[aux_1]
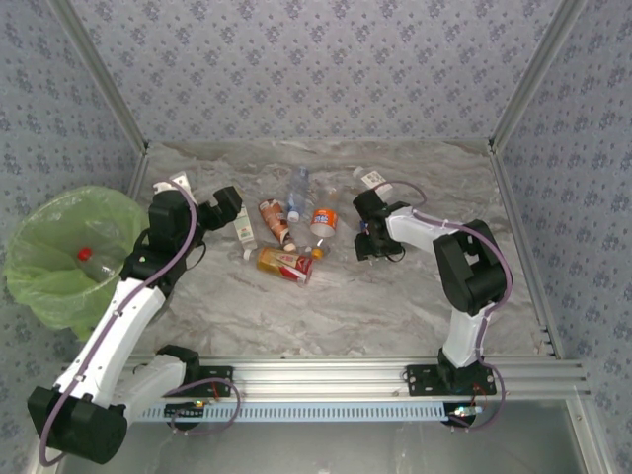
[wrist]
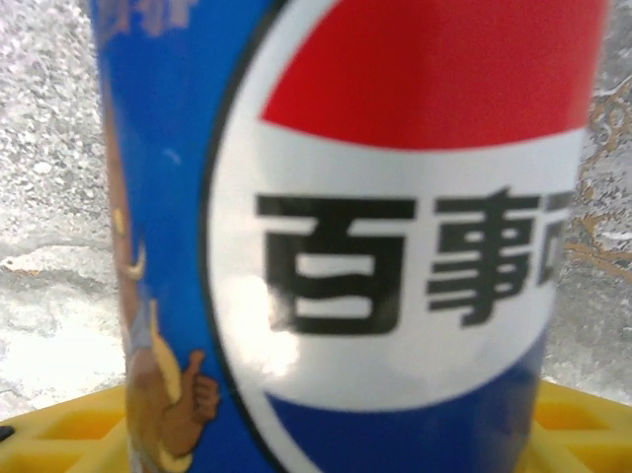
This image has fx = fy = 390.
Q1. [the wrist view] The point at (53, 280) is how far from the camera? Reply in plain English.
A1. The point at (53, 280) lies at roughly 87 mm from the camera.

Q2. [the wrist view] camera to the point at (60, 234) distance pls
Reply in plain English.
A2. The z-distance from the camera to the point at (60, 234) is 84 mm.

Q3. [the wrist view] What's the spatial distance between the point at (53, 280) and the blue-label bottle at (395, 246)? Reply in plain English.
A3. The estimated distance from the blue-label bottle at (395, 246) to the point at (53, 280) is 84 mm.

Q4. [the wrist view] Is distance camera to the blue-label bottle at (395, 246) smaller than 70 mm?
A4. yes

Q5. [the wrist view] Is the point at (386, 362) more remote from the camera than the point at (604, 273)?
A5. no

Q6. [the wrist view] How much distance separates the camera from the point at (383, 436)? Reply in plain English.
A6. The point at (383, 436) lies at roughly 41 mm from the camera.

